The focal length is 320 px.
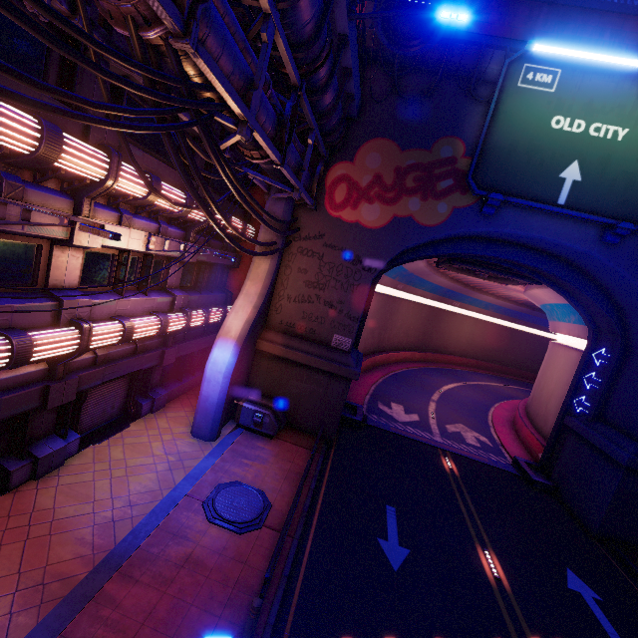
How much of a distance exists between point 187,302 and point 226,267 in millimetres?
4291

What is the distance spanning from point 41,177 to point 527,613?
1776cm

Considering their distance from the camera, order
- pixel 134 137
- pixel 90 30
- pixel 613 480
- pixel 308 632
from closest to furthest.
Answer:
pixel 90 30
pixel 308 632
pixel 134 137
pixel 613 480

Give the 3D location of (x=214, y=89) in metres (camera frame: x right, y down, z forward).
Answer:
(-2.14, -4.72, 6.55)

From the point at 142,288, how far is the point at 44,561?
8332mm

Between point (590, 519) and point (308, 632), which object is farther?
point (590, 519)

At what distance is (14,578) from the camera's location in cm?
681

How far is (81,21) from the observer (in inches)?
197

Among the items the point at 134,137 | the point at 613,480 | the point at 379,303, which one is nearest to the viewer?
the point at 134,137

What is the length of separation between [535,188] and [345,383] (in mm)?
11735

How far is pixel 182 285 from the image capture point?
15.1 m

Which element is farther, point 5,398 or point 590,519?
point 590,519

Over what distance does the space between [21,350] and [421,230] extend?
1453 centimetres

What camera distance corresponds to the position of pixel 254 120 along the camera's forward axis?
7316 millimetres

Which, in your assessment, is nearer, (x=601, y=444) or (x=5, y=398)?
(x=5, y=398)

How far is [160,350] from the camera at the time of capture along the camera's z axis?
44.7ft

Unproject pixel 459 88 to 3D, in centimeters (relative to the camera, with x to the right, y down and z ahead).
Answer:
(610, -1005, 1390)

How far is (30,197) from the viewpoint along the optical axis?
7.41 m

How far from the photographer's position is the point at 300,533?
9.97m

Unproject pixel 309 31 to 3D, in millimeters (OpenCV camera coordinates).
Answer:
(-239, -7269, 8062)

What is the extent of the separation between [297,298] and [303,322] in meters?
1.24

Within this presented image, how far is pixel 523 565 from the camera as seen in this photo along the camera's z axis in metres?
11.5

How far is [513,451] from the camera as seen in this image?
70.1ft
